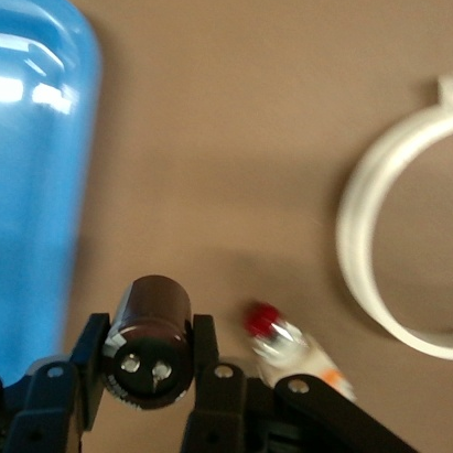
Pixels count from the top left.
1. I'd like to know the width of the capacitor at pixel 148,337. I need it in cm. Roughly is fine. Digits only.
3
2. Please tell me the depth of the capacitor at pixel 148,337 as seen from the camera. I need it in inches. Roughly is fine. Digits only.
5
